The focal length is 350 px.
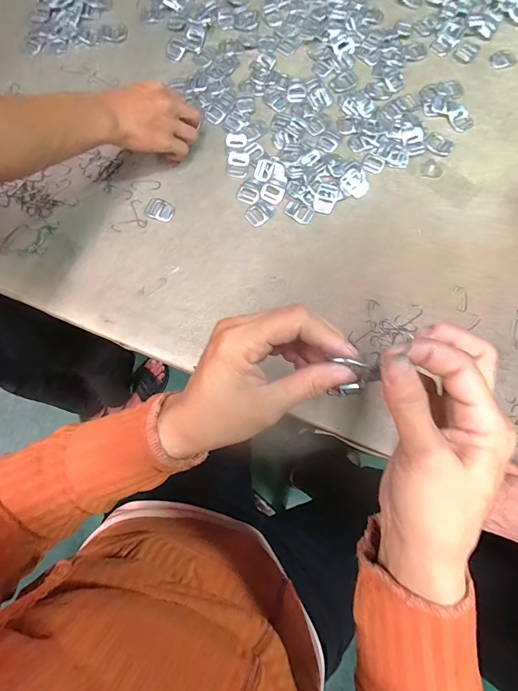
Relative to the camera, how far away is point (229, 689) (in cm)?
19.2

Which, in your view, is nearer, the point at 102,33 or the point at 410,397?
the point at 410,397

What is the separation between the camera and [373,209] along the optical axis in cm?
47.4

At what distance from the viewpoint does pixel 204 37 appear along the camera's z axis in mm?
545

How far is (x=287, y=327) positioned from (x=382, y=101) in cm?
50.9

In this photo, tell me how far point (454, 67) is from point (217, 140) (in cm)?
38.8

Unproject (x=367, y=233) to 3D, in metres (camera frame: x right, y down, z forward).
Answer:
(0.147, -0.151, 0.468)

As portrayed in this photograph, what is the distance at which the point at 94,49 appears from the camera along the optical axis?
540 millimetres

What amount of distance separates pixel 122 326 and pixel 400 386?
1.172 ft

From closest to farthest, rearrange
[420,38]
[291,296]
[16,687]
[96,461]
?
[16,687], [96,461], [291,296], [420,38]

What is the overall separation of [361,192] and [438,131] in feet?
0.529

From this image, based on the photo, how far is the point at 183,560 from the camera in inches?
12.96

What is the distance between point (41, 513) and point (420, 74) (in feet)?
2.387

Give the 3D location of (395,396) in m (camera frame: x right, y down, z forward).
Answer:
(0.072, 0.027, 0.182)

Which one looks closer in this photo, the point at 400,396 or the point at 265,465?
the point at 400,396

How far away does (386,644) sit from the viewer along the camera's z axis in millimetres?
213

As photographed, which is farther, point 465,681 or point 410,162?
point 410,162

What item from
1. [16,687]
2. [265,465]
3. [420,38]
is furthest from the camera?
[265,465]

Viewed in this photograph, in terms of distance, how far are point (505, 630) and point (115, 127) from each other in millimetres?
927

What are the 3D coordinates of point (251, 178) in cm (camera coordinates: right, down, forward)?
(-1.1, -23.2, 48.3)

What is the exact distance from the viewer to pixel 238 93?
51.9 centimetres

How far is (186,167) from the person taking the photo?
48.8cm

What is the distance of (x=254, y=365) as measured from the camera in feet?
0.640
